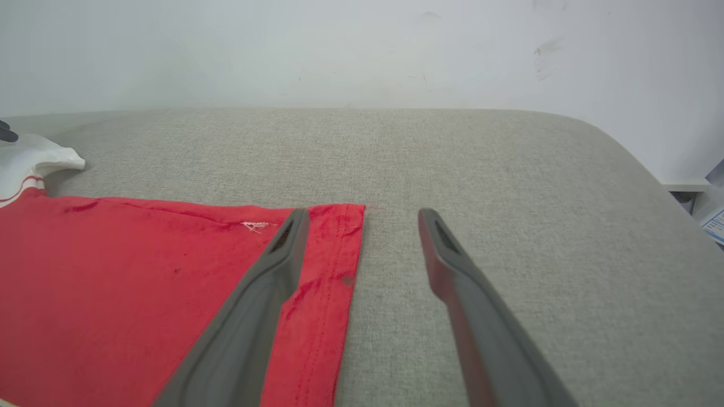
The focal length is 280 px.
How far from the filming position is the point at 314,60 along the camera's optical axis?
498mm

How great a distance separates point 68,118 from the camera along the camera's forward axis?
0.404 metres

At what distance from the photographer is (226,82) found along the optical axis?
1.768 ft

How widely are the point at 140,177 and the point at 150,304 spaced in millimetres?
147

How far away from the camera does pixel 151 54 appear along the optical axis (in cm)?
50.9

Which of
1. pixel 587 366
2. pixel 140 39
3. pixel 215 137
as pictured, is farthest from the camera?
pixel 140 39

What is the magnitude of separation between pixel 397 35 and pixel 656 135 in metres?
0.574

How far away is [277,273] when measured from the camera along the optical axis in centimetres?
7.8

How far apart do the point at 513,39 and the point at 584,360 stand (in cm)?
48.6

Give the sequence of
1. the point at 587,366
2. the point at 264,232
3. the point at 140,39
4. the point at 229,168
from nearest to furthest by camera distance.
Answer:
the point at 587,366, the point at 264,232, the point at 229,168, the point at 140,39

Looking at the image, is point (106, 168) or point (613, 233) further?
point (106, 168)

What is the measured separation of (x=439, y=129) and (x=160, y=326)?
29.8cm

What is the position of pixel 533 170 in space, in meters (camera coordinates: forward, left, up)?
(0.253, -0.160, 0.027)

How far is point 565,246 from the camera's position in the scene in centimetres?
19.4

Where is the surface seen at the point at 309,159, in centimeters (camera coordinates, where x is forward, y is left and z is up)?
(26.5, 4.9, 3.9)

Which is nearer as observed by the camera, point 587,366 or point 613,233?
point 587,366

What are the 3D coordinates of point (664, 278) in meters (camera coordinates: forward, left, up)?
(0.177, -0.208, -0.054)

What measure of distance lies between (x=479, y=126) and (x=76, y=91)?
0.815m

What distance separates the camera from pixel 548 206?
0.726ft

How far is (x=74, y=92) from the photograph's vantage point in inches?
22.67

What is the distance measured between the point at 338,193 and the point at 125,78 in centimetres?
60.9

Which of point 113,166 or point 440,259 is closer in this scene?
point 440,259

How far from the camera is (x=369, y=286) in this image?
0.567ft
